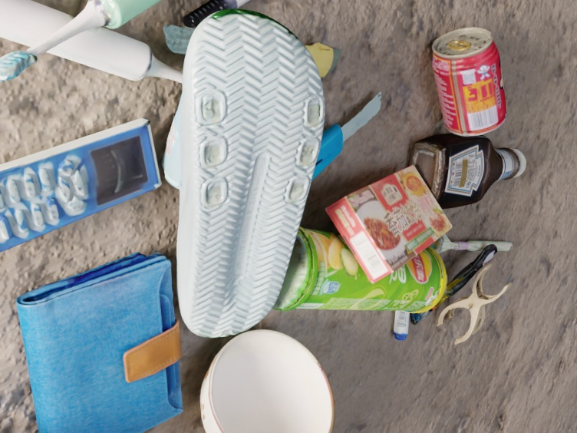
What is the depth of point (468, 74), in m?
0.69
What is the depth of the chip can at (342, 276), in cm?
64.1
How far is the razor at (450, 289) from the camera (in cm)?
81.5
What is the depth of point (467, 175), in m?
0.76
